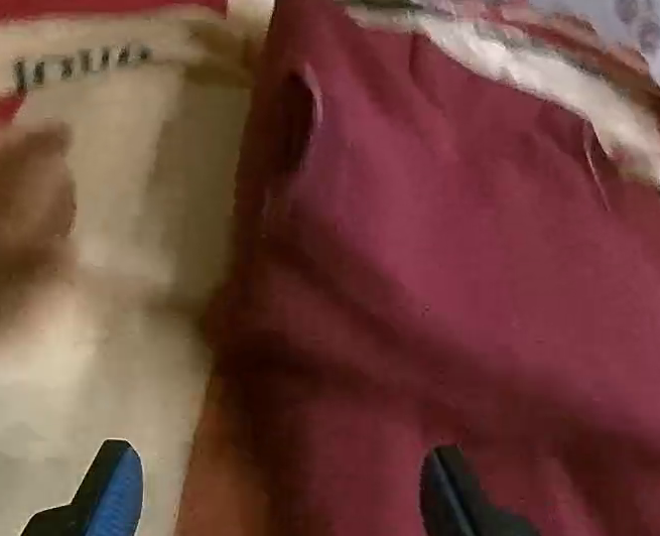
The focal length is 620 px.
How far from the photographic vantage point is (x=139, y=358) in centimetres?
15.8

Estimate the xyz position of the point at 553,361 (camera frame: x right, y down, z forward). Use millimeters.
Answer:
(67, 27, 176)

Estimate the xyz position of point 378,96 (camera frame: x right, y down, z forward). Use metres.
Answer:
(0.018, -0.063, 0.221)

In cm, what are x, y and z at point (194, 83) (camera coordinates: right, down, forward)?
(-5.1, -7.3, 23.1)

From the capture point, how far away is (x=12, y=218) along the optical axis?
15.9 centimetres

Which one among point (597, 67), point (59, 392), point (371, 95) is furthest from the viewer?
point (597, 67)

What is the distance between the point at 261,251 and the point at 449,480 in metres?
0.076

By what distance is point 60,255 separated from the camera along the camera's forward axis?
0.156 metres

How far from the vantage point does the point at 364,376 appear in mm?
152

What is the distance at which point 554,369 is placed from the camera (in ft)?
0.572

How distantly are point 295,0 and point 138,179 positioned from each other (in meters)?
0.091

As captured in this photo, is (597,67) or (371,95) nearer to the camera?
(371,95)

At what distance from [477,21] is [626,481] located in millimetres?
244

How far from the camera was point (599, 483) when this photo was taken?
0.559 feet

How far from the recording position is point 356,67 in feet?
0.706

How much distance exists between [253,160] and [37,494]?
0.358 feet

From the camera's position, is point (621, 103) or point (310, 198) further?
point (621, 103)

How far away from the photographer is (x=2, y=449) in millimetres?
125

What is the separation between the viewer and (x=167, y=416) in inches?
5.94

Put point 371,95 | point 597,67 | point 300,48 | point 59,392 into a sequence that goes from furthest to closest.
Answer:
1. point 597,67
2. point 371,95
3. point 300,48
4. point 59,392

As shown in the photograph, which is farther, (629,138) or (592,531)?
(629,138)

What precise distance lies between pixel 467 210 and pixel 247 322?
0.306 feet

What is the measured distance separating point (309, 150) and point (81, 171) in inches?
2.93
